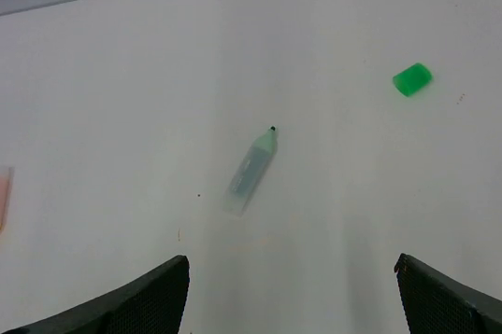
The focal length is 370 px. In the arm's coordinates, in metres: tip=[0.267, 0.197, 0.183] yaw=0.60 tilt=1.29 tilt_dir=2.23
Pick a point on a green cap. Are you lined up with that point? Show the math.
Green cap: pixel (414, 76)
Spot straight below the gripper: (333, 322)
Offset right in the picture ~ 0.096 m
Offset up in the picture ~ 0.234 m
Picture right, in the arm's axes = (cos(yaw), sin(yaw)) = (cos(0.60), sin(0.60)) = (0.825, 0.565)
Picture up, in the arm's axes = (-sin(yaw), cos(yaw)) = (-0.565, 0.825)
Move = offset right * picture right + offset up * picture up = 0.096 * (0.825, 0.565) + 0.234 * (-0.565, 0.825) = (-0.053, 0.247) m
New position = tip + move = (0.267, 0.197) + (-0.053, 0.247) = (0.214, 0.444) m
Length of the move = sqrt((-0.053)**2 + 0.247**2) = 0.253 m
Lined up (within 0.02 m)? 0.253 >= 0.02, so no
